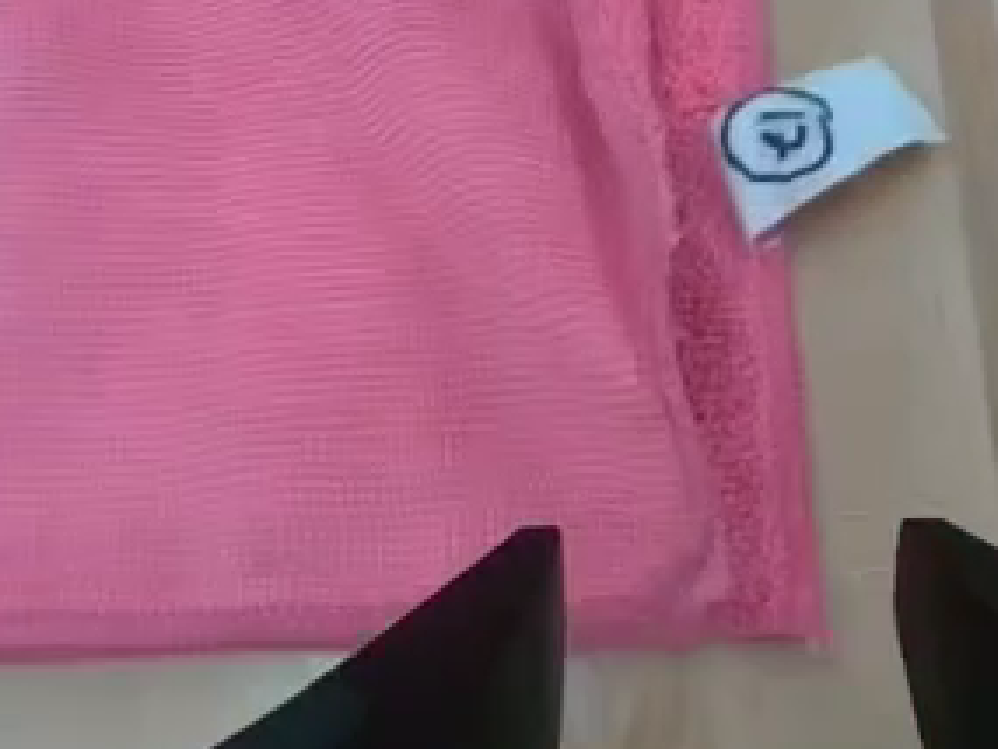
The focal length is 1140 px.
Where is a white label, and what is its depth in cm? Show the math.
Pixel: (824, 124)
Edges: (731, 178), (905, 87)
Size in pixels = sqrt((905 - 731)^2 + (178 - 87)^2) = 196 px
Real size: about 3.2 cm
Distance = focal length * real size / size in pixels = 1140 * 3.2 / 196 = 18.6 cm
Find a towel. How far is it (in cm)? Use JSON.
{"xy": [365, 309], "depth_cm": 18.7}
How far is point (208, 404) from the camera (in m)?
0.187
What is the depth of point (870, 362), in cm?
17.1
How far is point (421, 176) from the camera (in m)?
0.191
